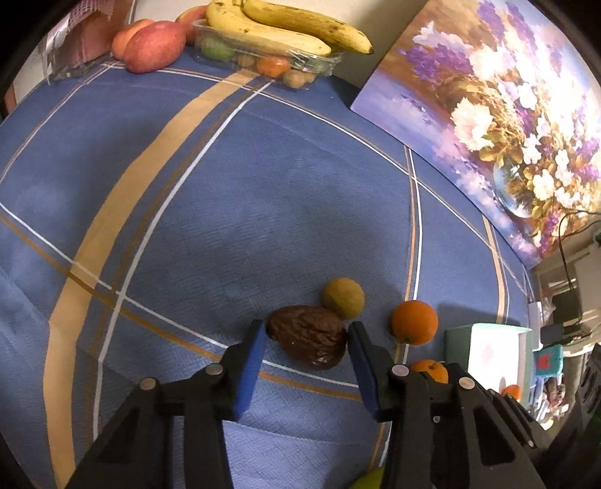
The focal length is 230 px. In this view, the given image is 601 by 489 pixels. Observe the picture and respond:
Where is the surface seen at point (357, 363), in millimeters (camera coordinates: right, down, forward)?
(24, 45, 97)

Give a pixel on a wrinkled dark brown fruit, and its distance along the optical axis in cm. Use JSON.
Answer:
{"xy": [307, 340], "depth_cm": 11.2}

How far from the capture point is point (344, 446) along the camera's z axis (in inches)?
4.72

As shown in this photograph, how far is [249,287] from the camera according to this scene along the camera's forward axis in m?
0.13

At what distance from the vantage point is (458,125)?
0.709 feet

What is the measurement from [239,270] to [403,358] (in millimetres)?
138

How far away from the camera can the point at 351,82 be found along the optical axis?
0.922 feet

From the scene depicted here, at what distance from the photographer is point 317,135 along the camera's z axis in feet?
0.64

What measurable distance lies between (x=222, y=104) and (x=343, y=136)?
0.411ft

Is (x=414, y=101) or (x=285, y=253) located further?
(x=414, y=101)

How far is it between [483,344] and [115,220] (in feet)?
1.24

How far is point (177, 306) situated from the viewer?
0.366 ft

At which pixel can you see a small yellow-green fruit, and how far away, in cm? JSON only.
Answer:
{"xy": [342, 298], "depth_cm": 13.4}

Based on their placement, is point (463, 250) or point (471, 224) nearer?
point (463, 250)

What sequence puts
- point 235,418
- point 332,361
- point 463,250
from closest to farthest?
point 235,418, point 332,361, point 463,250

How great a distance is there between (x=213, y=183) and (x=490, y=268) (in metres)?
0.36

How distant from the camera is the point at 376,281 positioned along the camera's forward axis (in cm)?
16.8

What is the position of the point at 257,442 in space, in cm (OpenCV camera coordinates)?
(-2.7, 10.3, 10.3)

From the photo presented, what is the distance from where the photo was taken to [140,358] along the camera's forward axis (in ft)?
0.31
